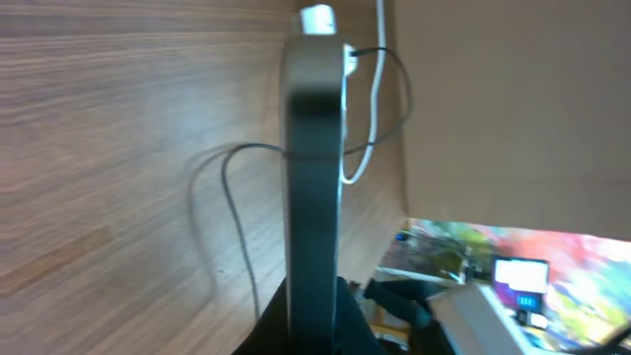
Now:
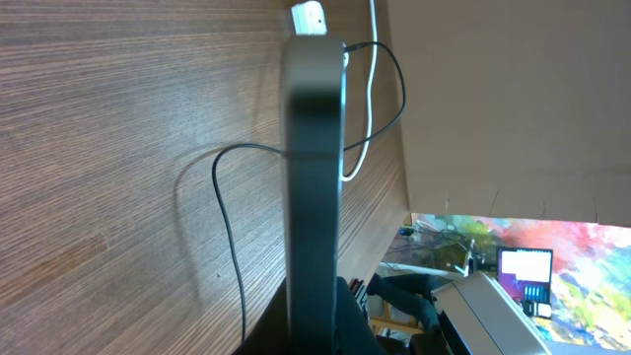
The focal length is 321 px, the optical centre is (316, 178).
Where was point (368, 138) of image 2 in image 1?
[370, 143]
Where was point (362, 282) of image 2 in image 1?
[359, 285]
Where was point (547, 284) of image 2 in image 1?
[542, 295]
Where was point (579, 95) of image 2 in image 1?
[580, 108]
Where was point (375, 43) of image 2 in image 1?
[381, 49]
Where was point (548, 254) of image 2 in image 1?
[543, 265]
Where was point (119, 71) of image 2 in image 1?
[134, 66]
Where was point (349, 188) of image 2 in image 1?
[350, 192]
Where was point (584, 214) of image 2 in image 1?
[580, 226]
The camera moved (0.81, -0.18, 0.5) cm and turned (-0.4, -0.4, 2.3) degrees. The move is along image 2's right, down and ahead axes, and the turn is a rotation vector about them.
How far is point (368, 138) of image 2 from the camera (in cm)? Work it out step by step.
Match in image 1: (370, 143)
Lens distortion: small
Without the rotation = (370, 143) rotated by (0.4, 0.4, -2.3) degrees = (371, 138)
Parallax in x = 371 - 368 = 3 px, too small to triangulate
Depth ≈ 67.6 cm
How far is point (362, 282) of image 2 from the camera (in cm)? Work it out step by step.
Match in image 1: (359, 285)
Lens distortion: small
Without the rotation = (359, 285) rotated by (0.4, 0.4, -2.3) degrees = (365, 281)
Parallax in x = 365 - 362 = 3 px, too small to triangulate
Depth ≈ 65.7 cm
